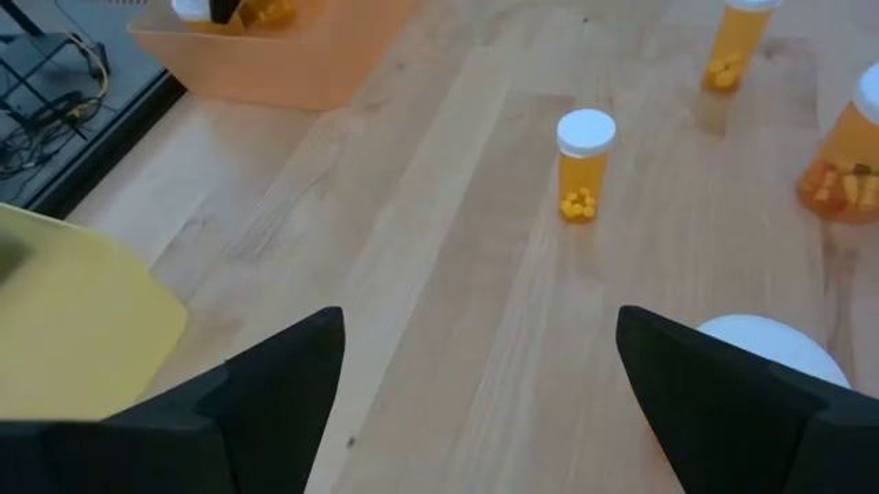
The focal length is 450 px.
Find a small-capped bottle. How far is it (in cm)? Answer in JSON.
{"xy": [728, 48], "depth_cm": 26.5}
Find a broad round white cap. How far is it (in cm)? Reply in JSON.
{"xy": [764, 336], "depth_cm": 13.8}
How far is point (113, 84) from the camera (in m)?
2.255
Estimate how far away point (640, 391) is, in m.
0.097
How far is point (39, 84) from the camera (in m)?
2.356
